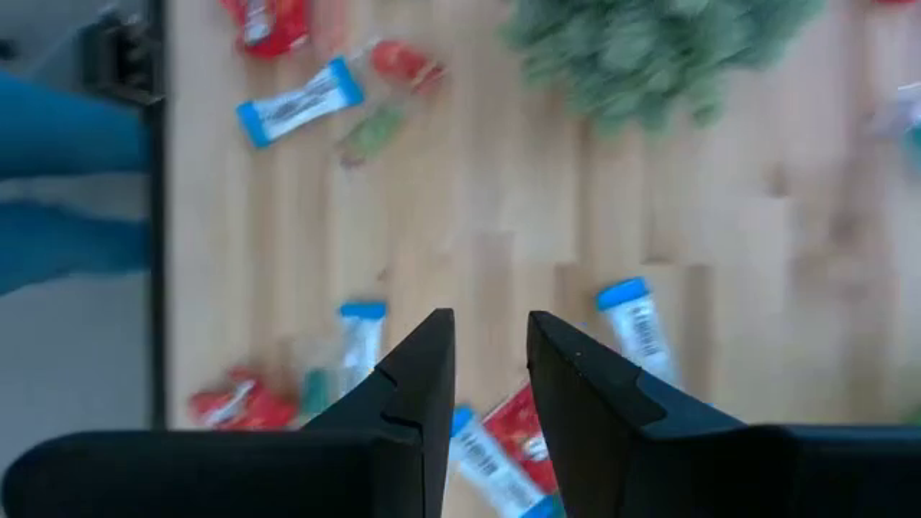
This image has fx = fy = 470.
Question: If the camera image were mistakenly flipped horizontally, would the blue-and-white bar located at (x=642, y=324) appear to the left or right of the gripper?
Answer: left

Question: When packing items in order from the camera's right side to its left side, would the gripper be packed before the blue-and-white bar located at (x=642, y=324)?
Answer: no

